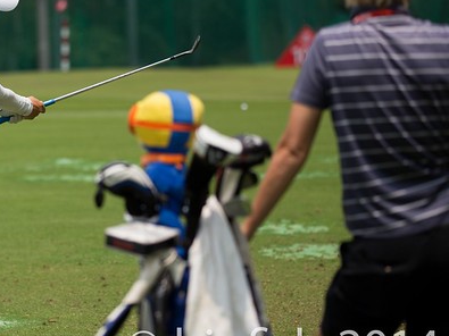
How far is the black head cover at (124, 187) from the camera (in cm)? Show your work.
Edges: (94, 198), (162, 198)
True size: about 22.3 cm
Size in pixels = 162 - 94 = 68 px
Focal length: about 2830 px
Distance from the camera = focal length * true size / size in pixels = 2830 * 22.3 / 68 = 928.1 cm
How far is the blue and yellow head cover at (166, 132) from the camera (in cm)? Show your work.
Edges: (168, 89), (168, 164)
True size: about 25.2 cm
Size in pixels = 164 - 89 = 75 px
Distance from the camera = focal length * true size / size in pixels = 2830 * 25.2 / 75 = 950.9 cm
